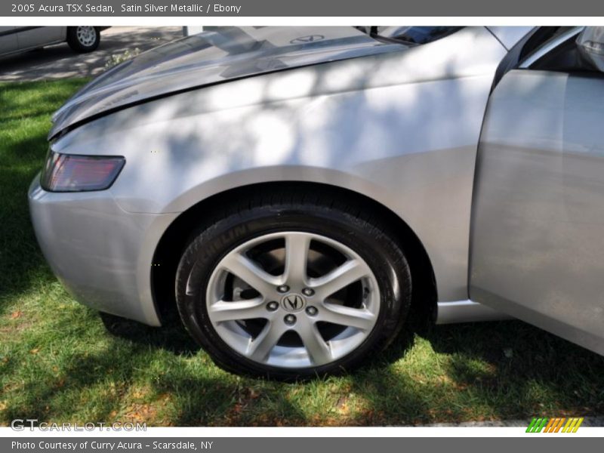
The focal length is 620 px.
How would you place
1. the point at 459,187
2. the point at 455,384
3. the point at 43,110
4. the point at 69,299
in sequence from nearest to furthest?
the point at 459,187, the point at 455,384, the point at 69,299, the point at 43,110

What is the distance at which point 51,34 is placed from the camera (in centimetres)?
859

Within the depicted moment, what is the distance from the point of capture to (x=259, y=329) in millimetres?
2533

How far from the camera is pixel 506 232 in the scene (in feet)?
6.82

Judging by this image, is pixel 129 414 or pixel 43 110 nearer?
pixel 129 414

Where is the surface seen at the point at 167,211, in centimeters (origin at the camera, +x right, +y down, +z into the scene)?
(-47, -5, 216)

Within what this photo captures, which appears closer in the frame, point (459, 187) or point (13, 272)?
point (459, 187)

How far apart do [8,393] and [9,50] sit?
7004 millimetres

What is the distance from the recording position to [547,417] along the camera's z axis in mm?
2318

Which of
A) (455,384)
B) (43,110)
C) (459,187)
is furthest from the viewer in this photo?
(43,110)

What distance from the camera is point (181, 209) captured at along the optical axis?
2154mm

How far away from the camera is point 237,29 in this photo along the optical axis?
3.02 meters

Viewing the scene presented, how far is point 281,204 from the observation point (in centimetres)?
217

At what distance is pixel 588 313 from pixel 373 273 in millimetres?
734

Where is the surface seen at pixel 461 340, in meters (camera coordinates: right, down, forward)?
(0.69, 0.50, 2.68)

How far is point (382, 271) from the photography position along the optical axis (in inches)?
89.0

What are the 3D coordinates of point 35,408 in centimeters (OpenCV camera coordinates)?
(-105, 72, 244)

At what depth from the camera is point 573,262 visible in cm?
203

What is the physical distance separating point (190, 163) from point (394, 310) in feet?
3.05

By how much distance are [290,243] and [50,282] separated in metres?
1.64

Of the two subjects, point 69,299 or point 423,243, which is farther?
point 69,299

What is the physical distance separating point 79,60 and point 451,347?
769 cm

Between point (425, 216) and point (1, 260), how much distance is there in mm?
2451
